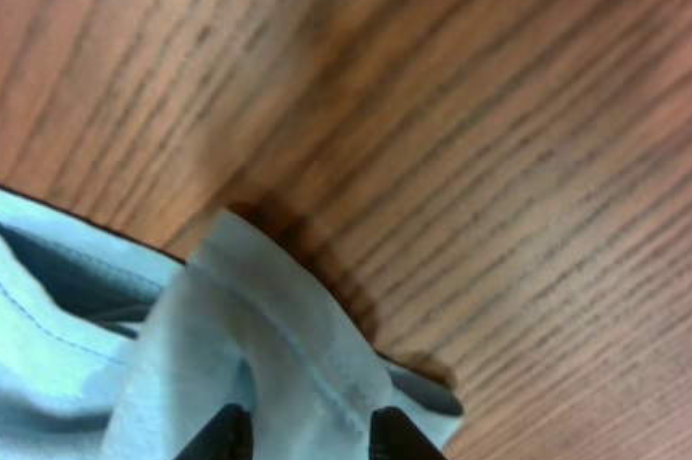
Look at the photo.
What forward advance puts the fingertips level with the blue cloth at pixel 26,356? 4.0 cm
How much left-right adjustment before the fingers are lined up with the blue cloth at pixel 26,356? 7.5 cm left
